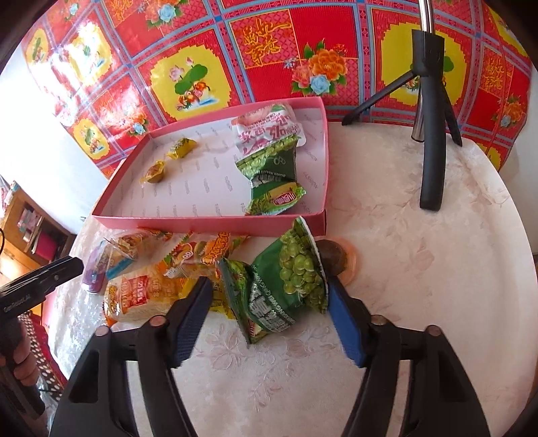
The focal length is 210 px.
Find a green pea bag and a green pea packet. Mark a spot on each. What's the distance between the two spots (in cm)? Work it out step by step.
Green pea bag: pixel (266, 291), depth ≈ 10.3 cm
Green pea packet: pixel (269, 169), depth ≈ 14.6 cm
Gap in the image plane ≈ 7.5 cm
Depth gap = 14.6 - 10.3 = 4.3 cm
Straight-line distance = √(gap in the image plane² + depth gap²) = √(7.5² + 4.3²) = 8.6 cm
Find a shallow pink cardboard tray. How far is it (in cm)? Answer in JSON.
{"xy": [202, 193], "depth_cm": 20.1}
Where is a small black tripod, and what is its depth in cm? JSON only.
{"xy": [434, 163], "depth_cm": 11.9}
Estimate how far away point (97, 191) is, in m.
0.48
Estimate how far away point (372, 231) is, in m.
0.14
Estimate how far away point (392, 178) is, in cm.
16.1
